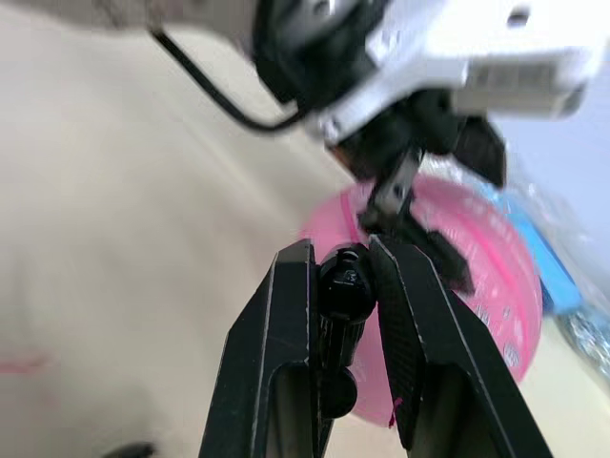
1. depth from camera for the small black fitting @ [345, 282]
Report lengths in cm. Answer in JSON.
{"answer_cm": 8.6}
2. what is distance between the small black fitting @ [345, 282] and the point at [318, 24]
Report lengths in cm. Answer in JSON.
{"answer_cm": 10.7}
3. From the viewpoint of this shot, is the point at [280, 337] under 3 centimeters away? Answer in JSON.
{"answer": false}
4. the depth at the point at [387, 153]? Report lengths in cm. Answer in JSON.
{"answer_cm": 16.7}
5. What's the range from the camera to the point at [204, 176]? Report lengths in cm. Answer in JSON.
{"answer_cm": 36.1}
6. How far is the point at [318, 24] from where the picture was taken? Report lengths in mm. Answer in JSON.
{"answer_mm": 143}
